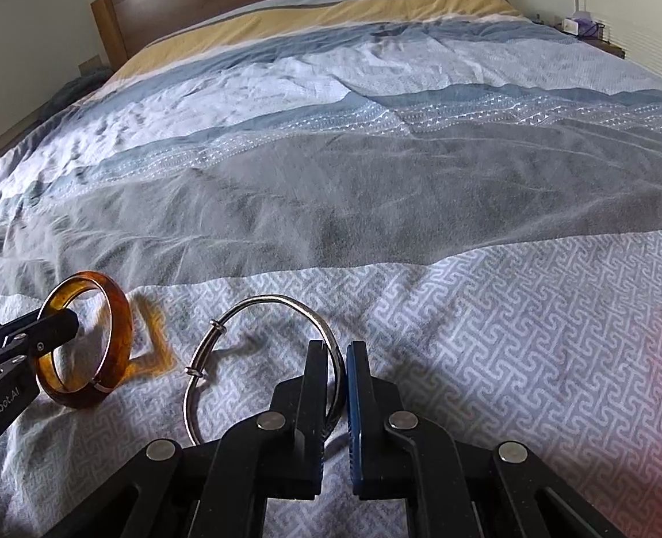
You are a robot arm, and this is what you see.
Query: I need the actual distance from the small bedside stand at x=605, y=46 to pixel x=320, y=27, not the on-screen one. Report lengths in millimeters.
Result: 1203 mm.
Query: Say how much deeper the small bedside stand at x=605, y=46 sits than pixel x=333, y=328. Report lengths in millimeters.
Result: 777 mm.
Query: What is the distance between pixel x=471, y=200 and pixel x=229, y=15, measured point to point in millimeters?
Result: 1268 mm.
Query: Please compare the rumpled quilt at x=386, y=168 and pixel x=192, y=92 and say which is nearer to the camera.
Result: The rumpled quilt at x=386, y=168.
